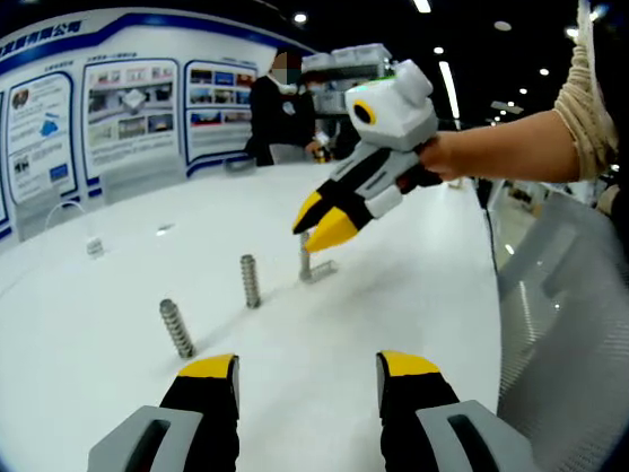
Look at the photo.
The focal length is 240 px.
> Out of pixel (171, 96) and pixel (229, 351), which one is the farther away?
Pixel (171, 96).
> How far back from the lens is pixel (466, 150)? In cm, please.
Pixel (466, 150) sits about 20.2cm away.
> Determine whether pixel (136, 216) is located at a distance greater than 30cm from the camera.
yes
